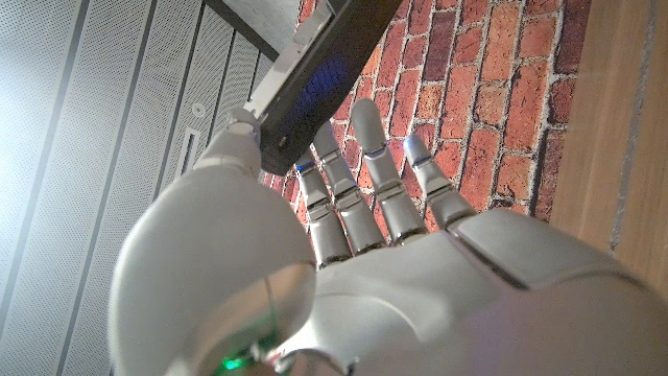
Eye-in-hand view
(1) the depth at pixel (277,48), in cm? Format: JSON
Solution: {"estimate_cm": 163.3}
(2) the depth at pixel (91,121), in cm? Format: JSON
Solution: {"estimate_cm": 97.9}
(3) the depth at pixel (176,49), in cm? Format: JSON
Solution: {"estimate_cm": 118.6}
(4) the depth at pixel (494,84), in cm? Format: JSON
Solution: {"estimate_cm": 55.4}
